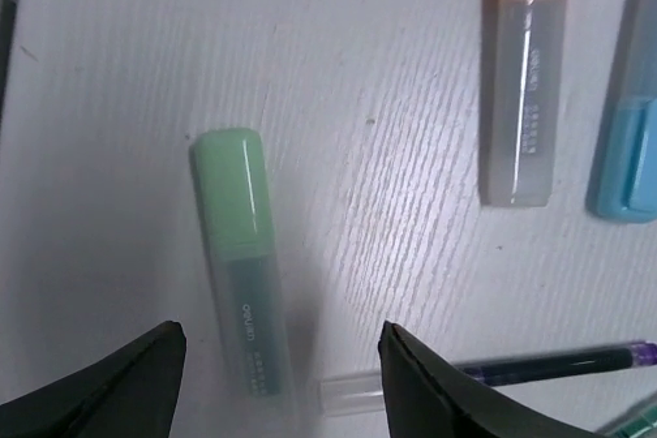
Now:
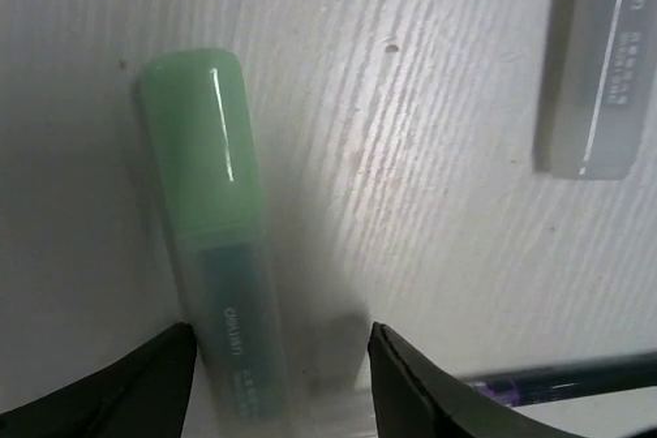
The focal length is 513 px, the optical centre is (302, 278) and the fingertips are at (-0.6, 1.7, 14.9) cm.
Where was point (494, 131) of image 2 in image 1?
[448, 175]
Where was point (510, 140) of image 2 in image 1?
[460, 181]
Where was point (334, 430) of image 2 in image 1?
[335, 405]
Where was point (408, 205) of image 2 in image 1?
[388, 230]
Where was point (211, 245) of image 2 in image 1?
[238, 257]
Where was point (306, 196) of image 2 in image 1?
[313, 223]
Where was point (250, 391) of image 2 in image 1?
[260, 370]
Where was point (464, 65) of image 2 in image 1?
[422, 131]
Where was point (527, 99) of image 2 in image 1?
[470, 152]
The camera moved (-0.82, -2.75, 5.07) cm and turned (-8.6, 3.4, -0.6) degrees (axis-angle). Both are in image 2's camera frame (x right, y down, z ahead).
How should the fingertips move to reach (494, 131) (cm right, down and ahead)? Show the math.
In image 1: (448, 175)
Lens distortion: small
With the camera's turn undone = (448, 175) rotated by (8.6, -3.4, 0.6) degrees = (422, 95)
Disparity in x = 422 - 494 = -72 px
Pixels from centre = 422 - 302 = 120 px
Depth = (focal length × move right - pixels from centre × move ahead) / disparity = (513 × (-0.82) - 120 × 5.07) / (-72) = (-420.66 - 608.4) / (-72) = -1029.06 / (-72) = 14.3 cm
Right of the camera = (x - centre x) × depth / focal length = (494 - 302) × 14.3 / 513 = 5.4 cm
Down from the camera = (y - centre y) × depth / focal length = (131 - 278) × 14.3 / 513 = -4.1 cm
From the fingertips = (right, down, depth) - fingertips = (5.4, -4.1, 14.3) - (-0.6, 1.7, 14.9) = (6.0, -5.8, -0.6) cm
Would closing now pinch that exact spot? no
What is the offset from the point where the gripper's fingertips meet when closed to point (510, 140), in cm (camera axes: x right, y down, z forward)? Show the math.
In image 1: (460, 181)
Lens distortion: small
With the camera's turn undone = (460, 181) rotated by (8.6, -3.4, 0.6) degrees = (434, 102)
Disparity in x = 434 - 510 = -76 px
Pixels from centre = 434 - 302 = 132 px
Depth = (focal length × move right - pixels from centre × move ahead) / disparity = (513 × (-0.82) - 132 × 5.07) / (-76) = (-420.66 - 669.24) / (-76) = -1089.9 / (-76) = 14.3 cm
Right of the camera = (x - centre x) × depth / focal length = (510 - 302) × 14.3 / 513 = 5.8 cm
Down from the camera = (y - centre y) × depth / focal length = (140 - 278) × 14.3 / 513 = -3.8 cm
From the fingertips = (right, down, depth) - fingertips = (5.8, -3.8, 14.3) - (-0.6, 1.7, 14.9) = (6.4, -5.5, -0.6) cm
Would closing now pinch that exact spot? no
